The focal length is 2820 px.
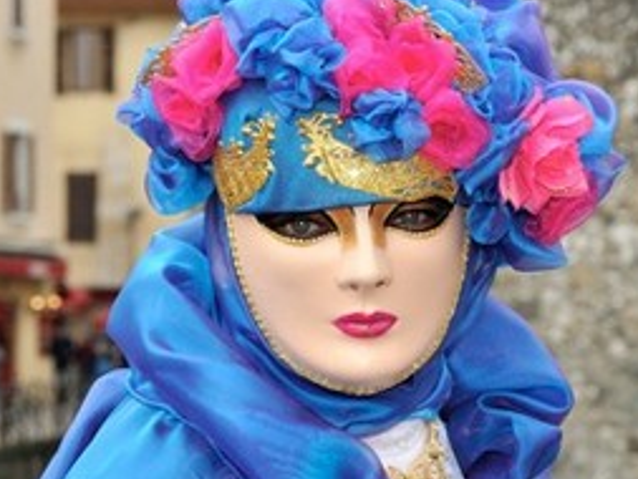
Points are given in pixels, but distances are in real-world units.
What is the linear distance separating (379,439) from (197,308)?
29cm

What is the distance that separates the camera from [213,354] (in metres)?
3.50

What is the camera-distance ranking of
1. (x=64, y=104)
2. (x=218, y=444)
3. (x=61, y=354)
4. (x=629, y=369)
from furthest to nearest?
1. (x=64, y=104)
2. (x=61, y=354)
3. (x=629, y=369)
4. (x=218, y=444)

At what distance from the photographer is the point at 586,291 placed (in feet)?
55.1

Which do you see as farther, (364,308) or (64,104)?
(64,104)

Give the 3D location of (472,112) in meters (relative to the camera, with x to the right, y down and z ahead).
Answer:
(0.19, -0.16, 3.52)

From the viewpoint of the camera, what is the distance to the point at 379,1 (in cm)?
350

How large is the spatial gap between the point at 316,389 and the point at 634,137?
13.6m

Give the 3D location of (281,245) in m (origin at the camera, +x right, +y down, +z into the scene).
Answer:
(-0.05, 0.01, 3.56)

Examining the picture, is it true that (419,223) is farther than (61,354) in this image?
No

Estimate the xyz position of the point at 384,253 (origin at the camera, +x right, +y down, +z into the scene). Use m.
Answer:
(0.08, 0.02, 3.55)

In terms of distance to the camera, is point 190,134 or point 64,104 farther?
point 64,104

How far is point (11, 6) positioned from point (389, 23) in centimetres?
3623

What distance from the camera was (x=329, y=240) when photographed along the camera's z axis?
11.7 ft

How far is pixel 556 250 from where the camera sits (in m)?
3.72

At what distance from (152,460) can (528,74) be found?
71 cm

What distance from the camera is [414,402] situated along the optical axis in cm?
363

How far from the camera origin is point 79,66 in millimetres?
45800

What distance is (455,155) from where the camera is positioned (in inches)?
139

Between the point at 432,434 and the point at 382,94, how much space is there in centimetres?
48

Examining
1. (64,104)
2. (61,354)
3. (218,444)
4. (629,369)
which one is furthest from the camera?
(64,104)

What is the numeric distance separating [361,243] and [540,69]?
357 mm

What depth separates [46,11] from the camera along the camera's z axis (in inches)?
1591
